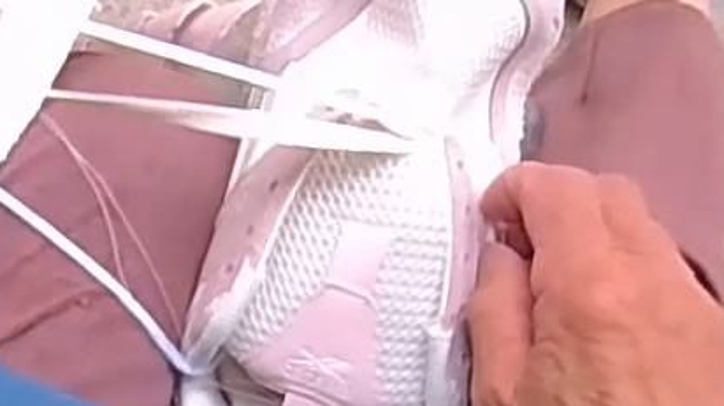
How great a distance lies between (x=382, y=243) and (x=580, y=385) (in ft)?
0.255

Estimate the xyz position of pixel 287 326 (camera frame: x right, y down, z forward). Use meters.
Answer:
(-0.025, 0.040, 0.348)

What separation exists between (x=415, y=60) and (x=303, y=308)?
0.288ft

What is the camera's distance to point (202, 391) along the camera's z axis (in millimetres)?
385

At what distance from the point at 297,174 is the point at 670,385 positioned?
12.5 cm

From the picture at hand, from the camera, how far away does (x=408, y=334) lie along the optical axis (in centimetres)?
34.8

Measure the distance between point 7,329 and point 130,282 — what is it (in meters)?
0.043

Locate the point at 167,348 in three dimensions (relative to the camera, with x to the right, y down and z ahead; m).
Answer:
(-0.067, 0.050, 0.364)

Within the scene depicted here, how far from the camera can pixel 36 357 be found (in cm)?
33.8

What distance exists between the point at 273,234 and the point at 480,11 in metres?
0.097

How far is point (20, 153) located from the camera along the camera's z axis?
1.191 ft

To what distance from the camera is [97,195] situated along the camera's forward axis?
1.164ft

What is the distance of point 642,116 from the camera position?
1.531 feet

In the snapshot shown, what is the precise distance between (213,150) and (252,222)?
0.045 meters

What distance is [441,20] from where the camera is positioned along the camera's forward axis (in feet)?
1.109

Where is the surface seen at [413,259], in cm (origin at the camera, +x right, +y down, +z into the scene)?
(1.6, 1.8, 34.5)

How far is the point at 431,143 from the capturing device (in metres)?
0.347

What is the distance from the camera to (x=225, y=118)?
0.998 ft
